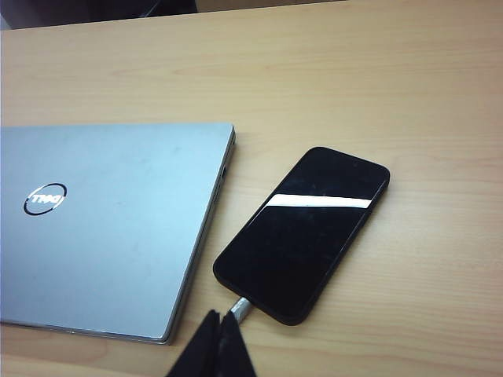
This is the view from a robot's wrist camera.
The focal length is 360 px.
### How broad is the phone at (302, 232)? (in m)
0.081 metres

